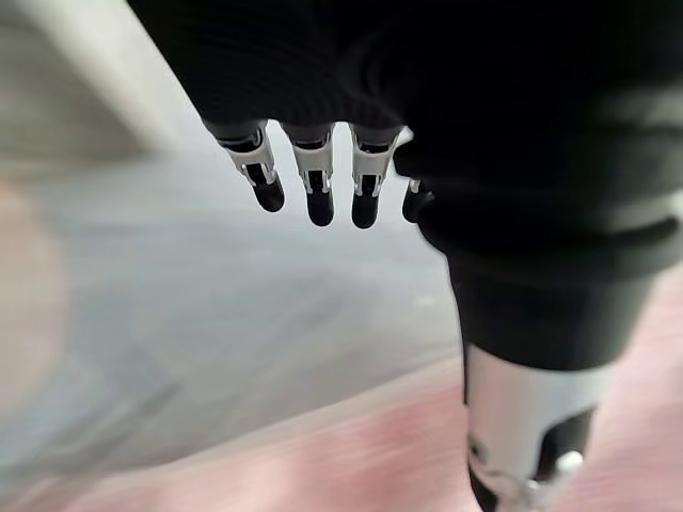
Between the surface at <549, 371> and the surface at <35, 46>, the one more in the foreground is the surface at <549, 371>.
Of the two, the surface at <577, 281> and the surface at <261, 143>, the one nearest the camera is the surface at <577, 281>.
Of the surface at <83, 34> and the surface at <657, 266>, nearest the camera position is the surface at <657, 266>.
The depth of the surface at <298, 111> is seventy-four millimetres.
